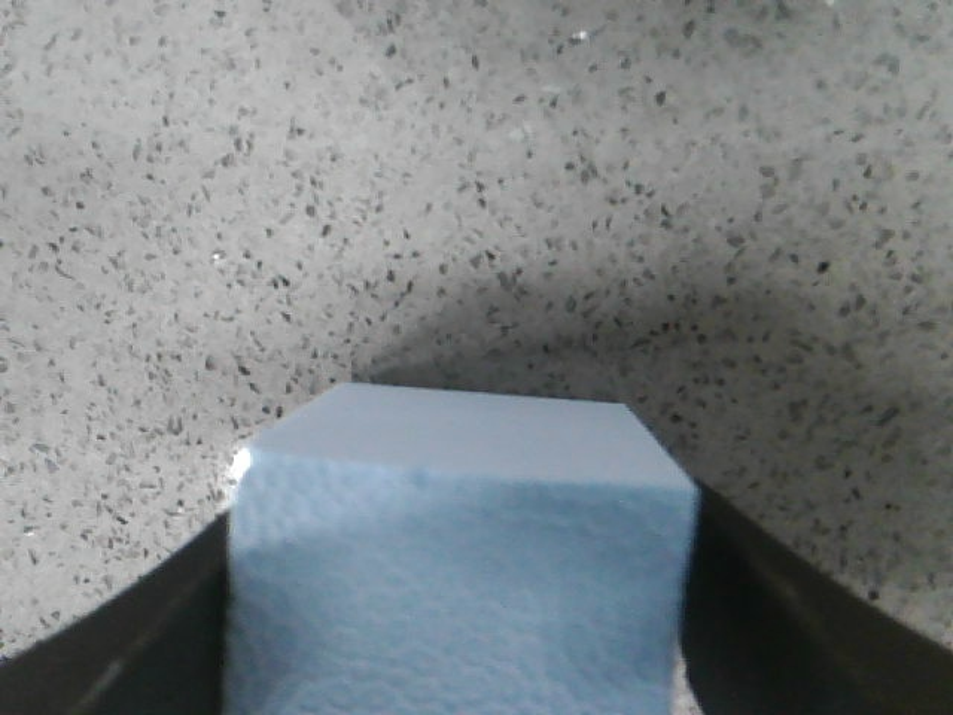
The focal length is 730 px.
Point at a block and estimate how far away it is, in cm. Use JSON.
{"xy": [444, 551], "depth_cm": 9.2}
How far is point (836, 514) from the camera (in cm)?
14.8
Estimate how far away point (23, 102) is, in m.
0.161
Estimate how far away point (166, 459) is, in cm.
16.3
